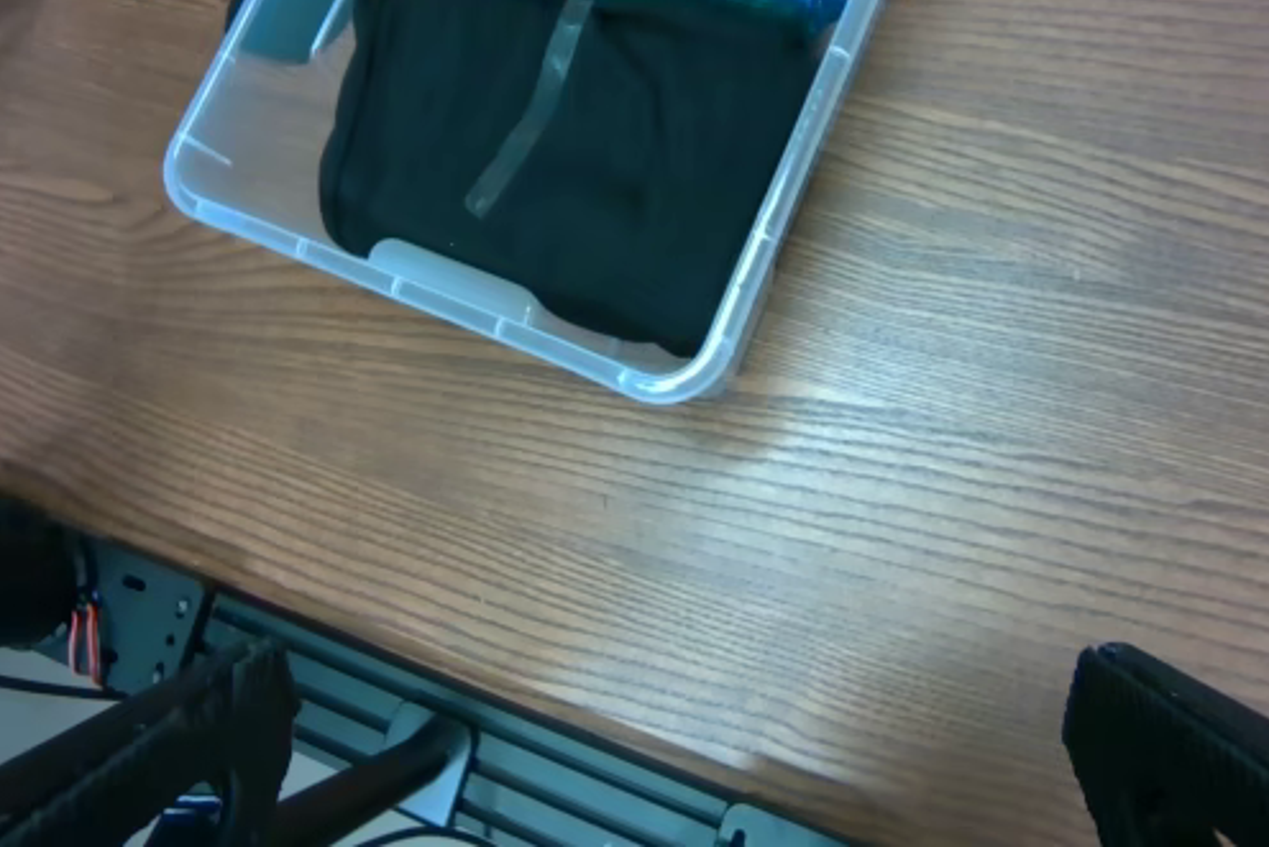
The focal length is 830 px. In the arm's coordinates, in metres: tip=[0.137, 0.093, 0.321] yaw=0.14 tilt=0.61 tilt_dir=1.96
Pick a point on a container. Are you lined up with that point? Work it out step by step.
Container: at (244, 152)
Where the gripper would land if lowered straight down: (791, 559)
Error right in the image ≈ -0.256 m
Error up in the image ≈ 0.193 m
Image right, in the arm's axes = (cos(yaw), sin(yaw)) = (cos(0.14), sin(0.14)) = (0.990, 0.140)
Image up, in the arm's axes = (-sin(yaw), cos(yaw)) = (-0.140, 0.990)
Move = error right · image right + error up · image up = -0.256 · (0.990, 0.140) + 0.193 · (-0.140, 0.990) = (-0.280, 0.155) m
Goal = tip + move = (0.137, 0.093) + (-0.280, 0.155) = (-0.143, 0.248) m
Length of the move = √((-0.280)² + 0.155²) = 0.320 m
Lined up (within 0.02 m)? 0.320 ≥ 0.02, so no
